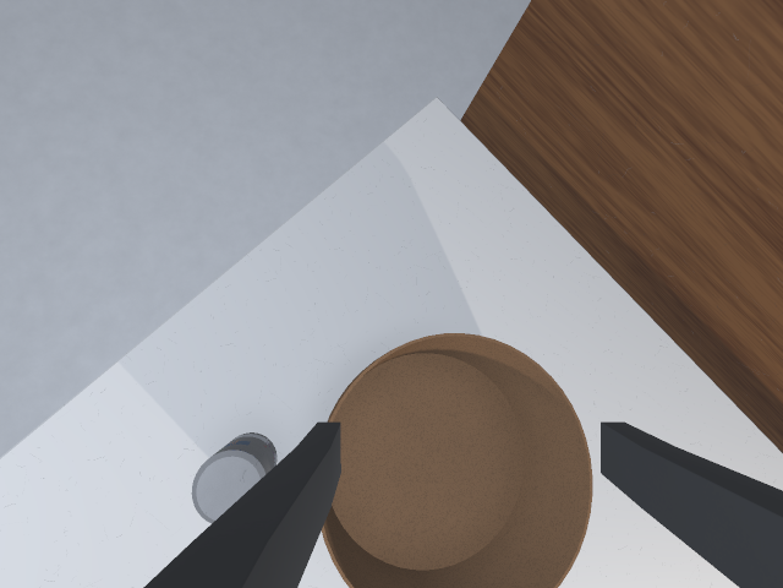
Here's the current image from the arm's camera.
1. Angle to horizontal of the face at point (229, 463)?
1°
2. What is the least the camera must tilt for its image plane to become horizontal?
15°
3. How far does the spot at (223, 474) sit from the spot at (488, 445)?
29.1cm
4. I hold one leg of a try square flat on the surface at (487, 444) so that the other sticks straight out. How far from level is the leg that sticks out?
90°
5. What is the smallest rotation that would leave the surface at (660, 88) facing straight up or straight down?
90°
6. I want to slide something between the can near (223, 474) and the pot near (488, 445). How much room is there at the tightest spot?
3.6cm
